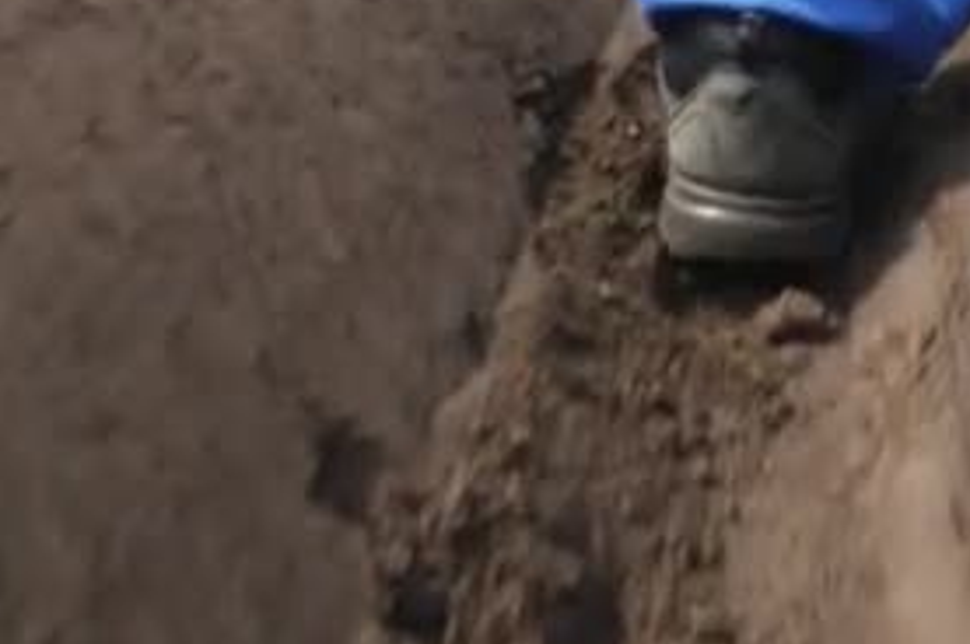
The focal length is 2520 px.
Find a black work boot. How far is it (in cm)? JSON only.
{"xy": [765, 138], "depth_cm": 109.0}
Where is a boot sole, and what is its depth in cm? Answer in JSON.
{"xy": [747, 225], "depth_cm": 108.1}
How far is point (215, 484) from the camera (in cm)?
84.0
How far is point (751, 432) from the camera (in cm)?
100.4
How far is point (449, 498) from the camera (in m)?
0.905
